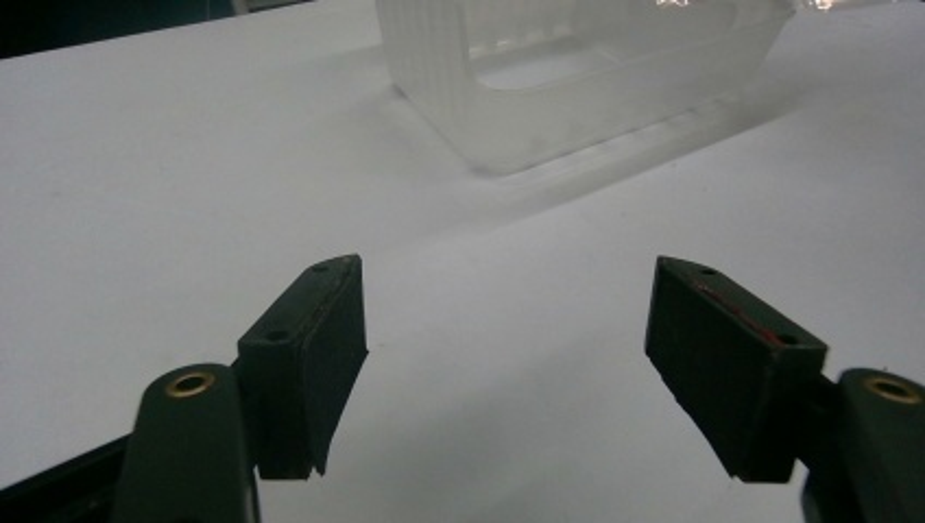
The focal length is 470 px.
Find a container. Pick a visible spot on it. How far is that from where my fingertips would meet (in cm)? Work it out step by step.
Where the fingertips would meet: at (505, 288), depth ≈ 11.2 cm
Container: at (614, 81), depth ≈ 23.4 cm
Ahead = object depth − fingertip depth = 23.4 − 11.2 = 12.2 cm
Right of the fingertips ≈ 6.6 cm
Down from the fingertips ≈ -9.6 cm
Total distance = √(ahead² + right² + down²) = √(12.2² + 6.6² + (-9.6)²) = 16.9 cm
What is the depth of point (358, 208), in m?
0.23
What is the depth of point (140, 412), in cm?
6.1
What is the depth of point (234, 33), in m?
0.35
